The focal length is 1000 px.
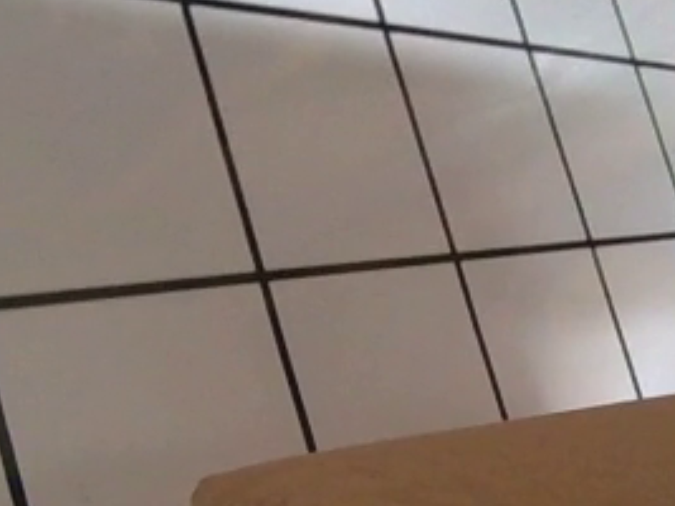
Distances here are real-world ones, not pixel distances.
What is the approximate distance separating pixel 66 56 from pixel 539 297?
0.720ft

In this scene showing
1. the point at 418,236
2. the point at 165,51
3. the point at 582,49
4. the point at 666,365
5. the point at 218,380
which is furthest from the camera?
the point at 582,49

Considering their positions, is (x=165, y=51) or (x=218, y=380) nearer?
(x=218, y=380)

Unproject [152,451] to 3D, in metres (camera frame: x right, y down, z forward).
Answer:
(-0.053, 0.057, 0.284)

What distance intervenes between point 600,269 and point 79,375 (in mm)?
275

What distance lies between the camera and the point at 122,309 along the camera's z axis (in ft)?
0.966

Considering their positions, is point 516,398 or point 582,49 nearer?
point 516,398

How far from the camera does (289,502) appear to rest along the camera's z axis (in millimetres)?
109

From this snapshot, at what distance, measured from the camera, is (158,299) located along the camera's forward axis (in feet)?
0.996

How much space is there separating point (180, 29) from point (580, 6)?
10.55 inches

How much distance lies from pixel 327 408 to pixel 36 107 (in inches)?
5.11

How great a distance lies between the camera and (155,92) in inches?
13.06

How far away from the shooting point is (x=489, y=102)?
0.454m

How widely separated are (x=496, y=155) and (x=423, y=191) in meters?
0.057

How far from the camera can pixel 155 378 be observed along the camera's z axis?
293 mm

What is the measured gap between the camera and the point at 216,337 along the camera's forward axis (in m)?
0.312

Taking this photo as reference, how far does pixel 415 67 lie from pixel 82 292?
0.644 ft

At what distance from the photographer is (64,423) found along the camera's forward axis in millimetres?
269

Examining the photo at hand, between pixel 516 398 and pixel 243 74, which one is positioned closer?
pixel 243 74

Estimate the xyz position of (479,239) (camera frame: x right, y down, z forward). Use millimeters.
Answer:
(59, -5, 417)

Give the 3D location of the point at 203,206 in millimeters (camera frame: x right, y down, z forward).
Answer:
(-43, -14, 328)

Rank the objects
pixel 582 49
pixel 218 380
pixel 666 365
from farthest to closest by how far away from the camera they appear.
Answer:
pixel 582 49 → pixel 666 365 → pixel 218 380

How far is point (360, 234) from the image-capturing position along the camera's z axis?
1.216ft
